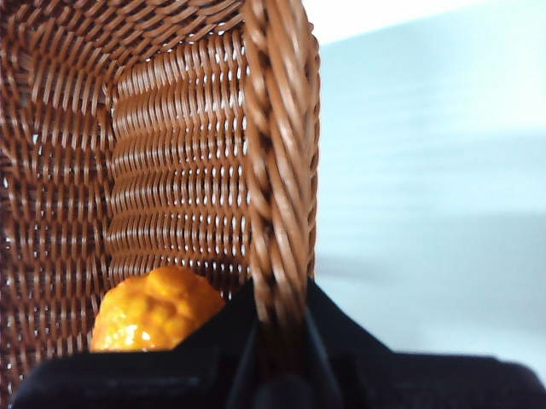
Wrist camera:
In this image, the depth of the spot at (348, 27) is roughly 35 cm.
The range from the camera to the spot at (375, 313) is 26 cm.
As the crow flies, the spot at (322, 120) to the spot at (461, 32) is 12 cm.
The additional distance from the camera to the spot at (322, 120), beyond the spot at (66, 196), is 11 cm.
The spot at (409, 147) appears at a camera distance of 28 cm.
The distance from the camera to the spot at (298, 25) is 9 cm.
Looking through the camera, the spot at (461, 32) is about 29 cm away.
